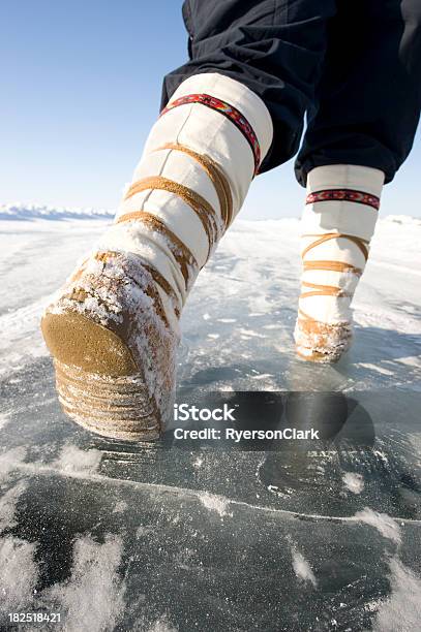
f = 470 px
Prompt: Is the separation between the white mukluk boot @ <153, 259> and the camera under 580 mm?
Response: yes

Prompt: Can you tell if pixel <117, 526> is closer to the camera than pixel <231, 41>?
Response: yes

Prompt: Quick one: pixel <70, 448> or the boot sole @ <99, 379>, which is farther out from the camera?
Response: pixel <70, 448>

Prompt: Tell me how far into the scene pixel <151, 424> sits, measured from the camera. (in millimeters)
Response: ~475 mm

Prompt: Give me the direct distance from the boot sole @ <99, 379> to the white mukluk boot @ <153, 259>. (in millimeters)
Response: ~126 mm

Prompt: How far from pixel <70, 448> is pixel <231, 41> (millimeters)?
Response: ~488 mm

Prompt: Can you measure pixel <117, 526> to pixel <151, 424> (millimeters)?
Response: ~97 mm

